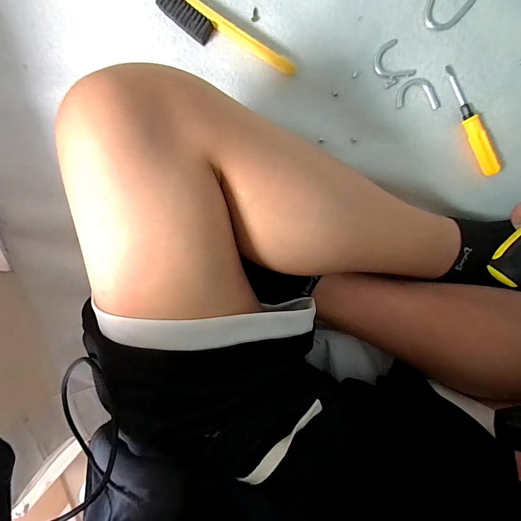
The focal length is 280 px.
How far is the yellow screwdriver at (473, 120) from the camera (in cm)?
31.7
